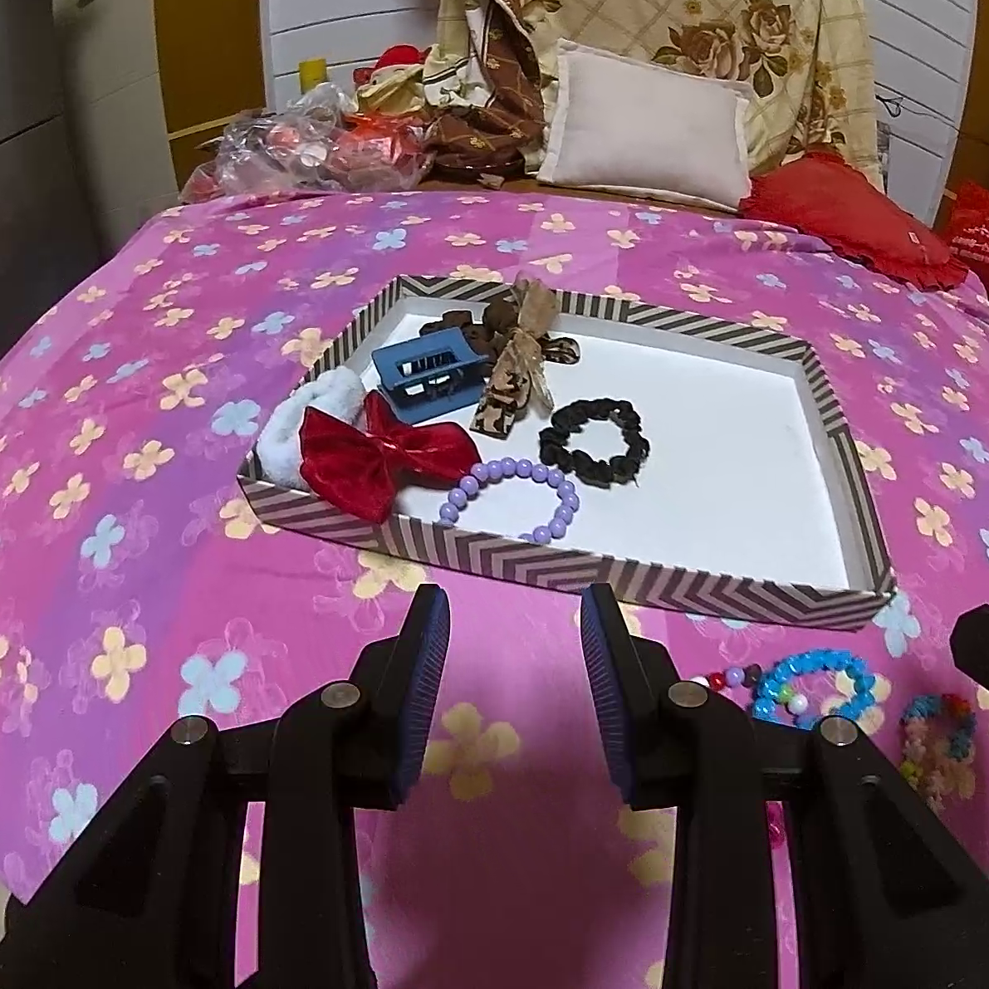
depth at the striped tray (mm):
223
the black scrunchie width, estimated (mm):
63
farther from viewpoint the red bow vs the black scrunchie:
black scrunchie
the pillow located at <638, 129> range from camera (mm):
780
the blue clip located at <431, 375> camera distance (mm):
296
